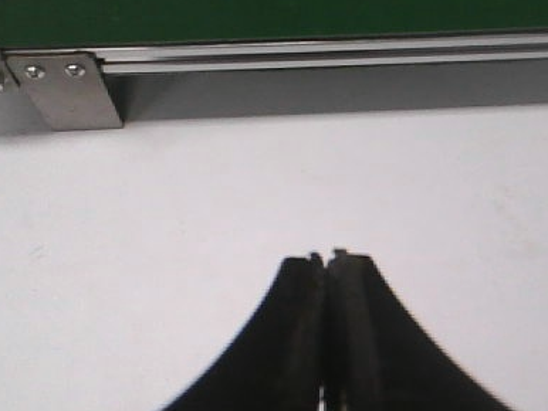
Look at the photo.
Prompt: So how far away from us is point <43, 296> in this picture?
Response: Close to 320 mm.

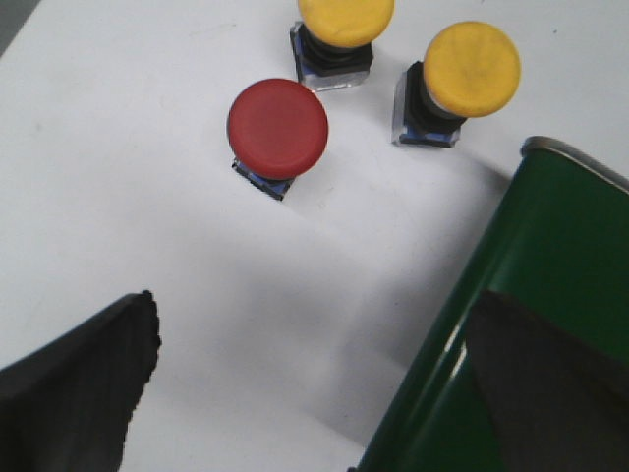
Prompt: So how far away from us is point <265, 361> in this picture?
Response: Close to 248 mm.

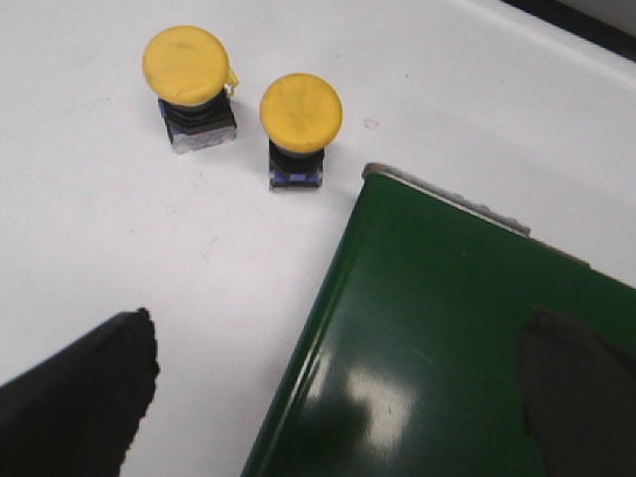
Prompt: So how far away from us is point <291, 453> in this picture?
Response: Close to 237 mm.

